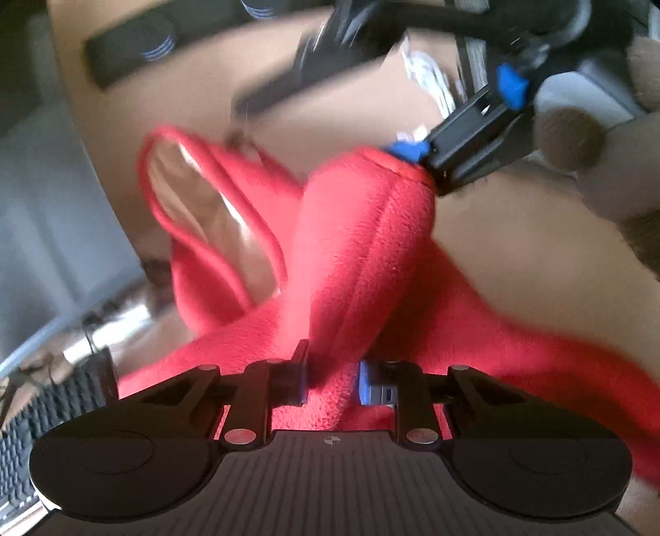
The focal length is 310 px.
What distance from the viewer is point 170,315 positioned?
1.131ft

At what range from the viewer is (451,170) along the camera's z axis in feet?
0.50

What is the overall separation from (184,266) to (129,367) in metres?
0.14

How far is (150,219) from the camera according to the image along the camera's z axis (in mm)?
348

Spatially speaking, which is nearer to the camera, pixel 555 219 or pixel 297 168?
pixel 555 219

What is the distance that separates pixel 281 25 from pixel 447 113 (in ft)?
0.98

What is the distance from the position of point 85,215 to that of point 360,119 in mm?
375

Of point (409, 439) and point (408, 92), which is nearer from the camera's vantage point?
point (409, 439)

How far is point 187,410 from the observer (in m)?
0.07

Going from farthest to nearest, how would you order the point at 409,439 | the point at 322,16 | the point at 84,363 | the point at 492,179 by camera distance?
the point at 492,179 > the point at 322,16 > the point at 84,363 > the point at 409,439

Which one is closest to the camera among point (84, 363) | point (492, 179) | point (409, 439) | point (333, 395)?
point (409, 439)

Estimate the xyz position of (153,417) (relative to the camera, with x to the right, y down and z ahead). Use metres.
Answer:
(-0.043, 0.035, 0.061)

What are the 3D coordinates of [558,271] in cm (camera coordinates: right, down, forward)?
(21.2, -0.3, 23.0)

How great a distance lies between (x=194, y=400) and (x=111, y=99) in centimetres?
37.8

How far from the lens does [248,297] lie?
0.27 meters

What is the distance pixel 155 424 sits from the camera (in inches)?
2.32

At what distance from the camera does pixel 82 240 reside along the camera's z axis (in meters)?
0.22

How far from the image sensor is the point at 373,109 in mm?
411

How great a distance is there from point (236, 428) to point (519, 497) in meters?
0.06

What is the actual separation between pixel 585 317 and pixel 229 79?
45.1 centimetres

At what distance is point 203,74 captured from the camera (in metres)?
0.30

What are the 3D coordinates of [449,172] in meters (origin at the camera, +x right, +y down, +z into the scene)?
(0.065, -0.055, 0.152)

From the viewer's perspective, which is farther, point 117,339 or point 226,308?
point 117,339
